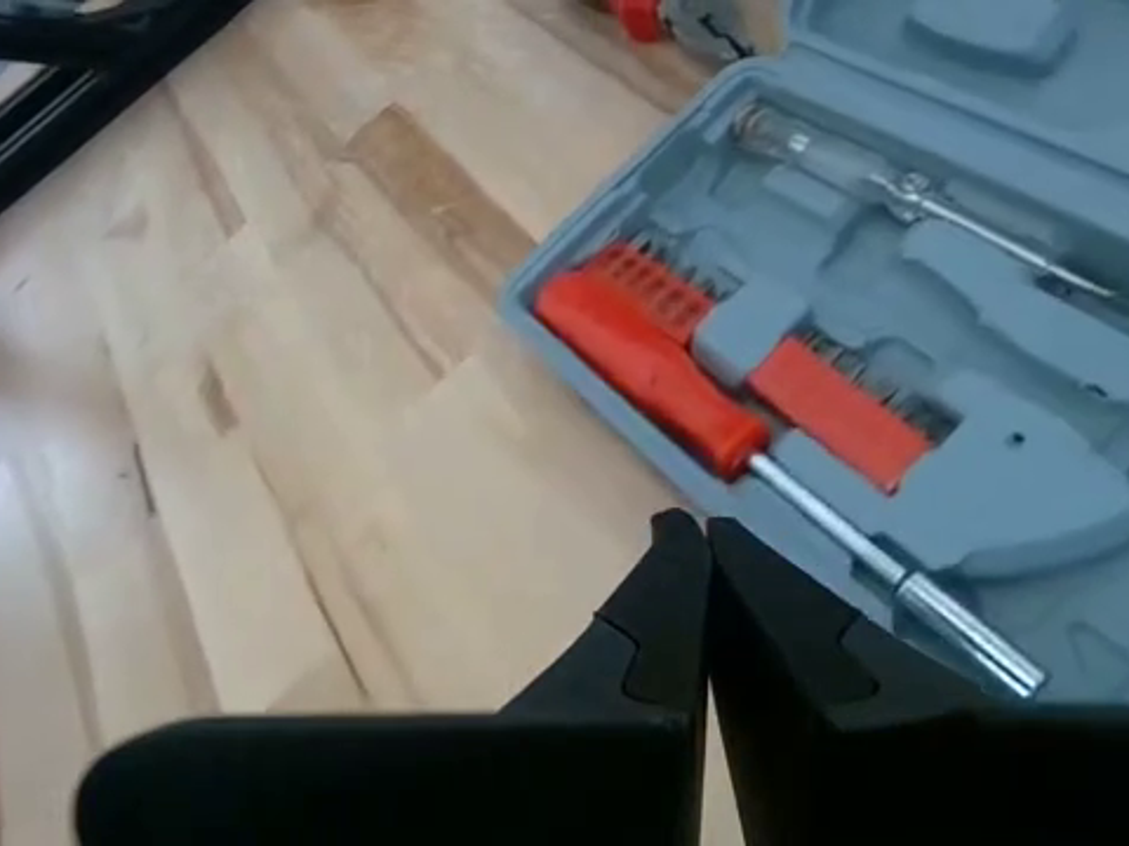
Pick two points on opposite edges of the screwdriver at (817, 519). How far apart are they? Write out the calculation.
Actual size: about 16.7 cm
Endpoints: (553, 279), (990, 676)
Size in the image = sqrt((990 - 553)^2 + (676 - 279)^2) = 590 px
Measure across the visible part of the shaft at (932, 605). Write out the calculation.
Actual size: about 8.2 cm
Endpoints: (749, 461), (1037, 688)
Size in the image = sqrt((1037 - 749)^2 + (688 - 461)^2) = 367 px
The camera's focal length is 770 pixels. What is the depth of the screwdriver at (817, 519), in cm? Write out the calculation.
Distance = focal length * actual size / size in the image = 770 * 16.7 / 590 = 21.8 cm
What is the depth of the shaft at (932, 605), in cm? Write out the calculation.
Distance = focal length * actual size / size in the image = 770 * 8.2 / 367 = 17.2 cm
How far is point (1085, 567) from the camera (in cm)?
17.4
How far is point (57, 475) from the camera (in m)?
0.34
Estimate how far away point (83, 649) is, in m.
0.28
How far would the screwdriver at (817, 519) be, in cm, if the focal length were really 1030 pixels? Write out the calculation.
Distance = focal length * actual size / size in the image = 1030 * 16.7 / 590 = 29.2 cm
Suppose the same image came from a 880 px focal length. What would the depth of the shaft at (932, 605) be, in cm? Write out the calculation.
Distance = focal length * actual size / size in the image = 880 * 8.2 / 367 = 19.7 cm
